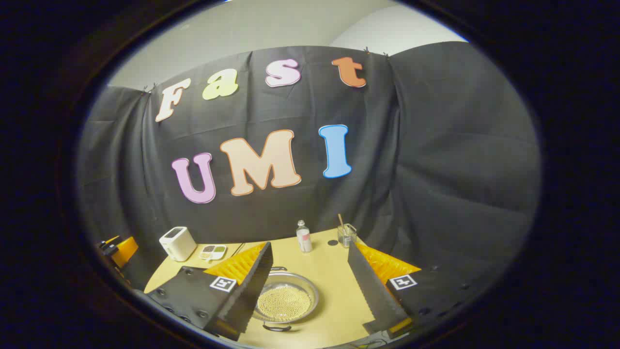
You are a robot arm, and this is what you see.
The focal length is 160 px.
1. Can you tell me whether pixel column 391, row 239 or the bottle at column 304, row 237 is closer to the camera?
The bottle at column 304, row 237.
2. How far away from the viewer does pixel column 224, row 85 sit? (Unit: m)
0.641 m.
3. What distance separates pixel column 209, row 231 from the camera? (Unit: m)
0.736 m.
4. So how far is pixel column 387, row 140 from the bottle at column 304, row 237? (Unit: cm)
80.8 cm.
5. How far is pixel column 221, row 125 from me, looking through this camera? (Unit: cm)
67.6 cm.
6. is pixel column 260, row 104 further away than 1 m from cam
Nope.
